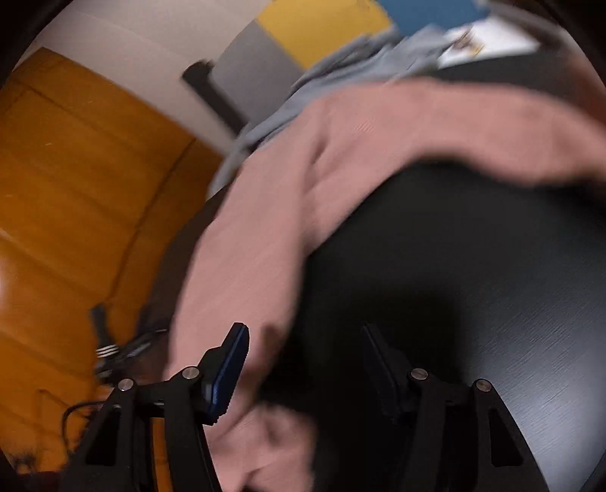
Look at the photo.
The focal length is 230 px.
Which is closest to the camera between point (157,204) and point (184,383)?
That would be point (184,383).
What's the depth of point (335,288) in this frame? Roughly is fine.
Point (335,288) sits about 19 centimeters away.
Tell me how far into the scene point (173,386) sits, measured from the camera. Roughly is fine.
It's about 7 centimeters away.
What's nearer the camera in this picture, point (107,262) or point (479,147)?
point (479,147)
